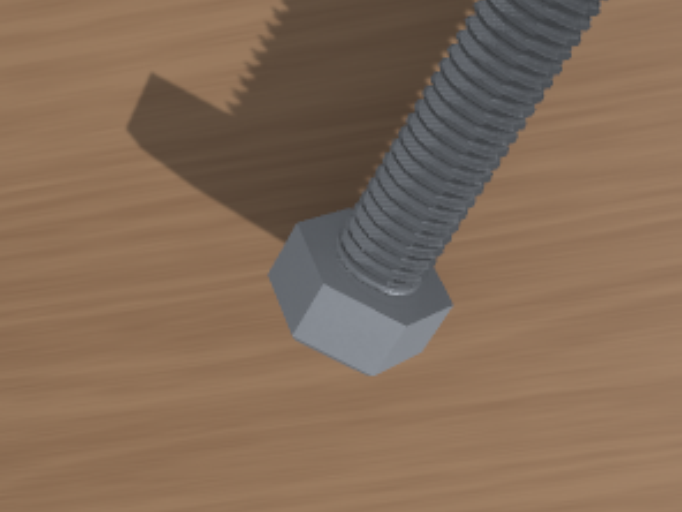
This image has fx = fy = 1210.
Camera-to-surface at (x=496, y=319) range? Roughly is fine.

22 cm

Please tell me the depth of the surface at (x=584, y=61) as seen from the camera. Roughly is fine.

19 cm

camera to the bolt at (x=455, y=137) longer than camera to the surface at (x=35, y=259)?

No

